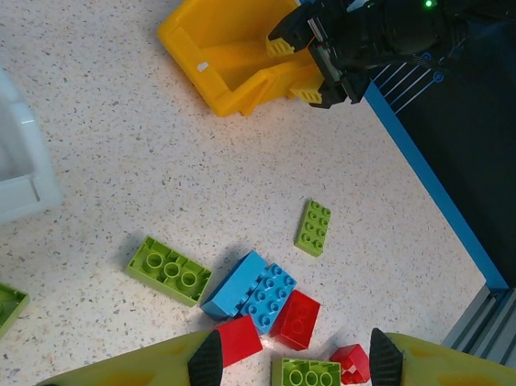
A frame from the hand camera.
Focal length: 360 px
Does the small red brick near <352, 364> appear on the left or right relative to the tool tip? Going by the photo, right.
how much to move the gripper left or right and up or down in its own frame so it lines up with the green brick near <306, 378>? It's 0.3 inches right and 7.8 inches down in the gripper's frame.
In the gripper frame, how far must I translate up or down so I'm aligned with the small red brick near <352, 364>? Moving 8.1 inches down aligns it.
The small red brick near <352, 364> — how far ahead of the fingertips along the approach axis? 6.8 inches ahead.
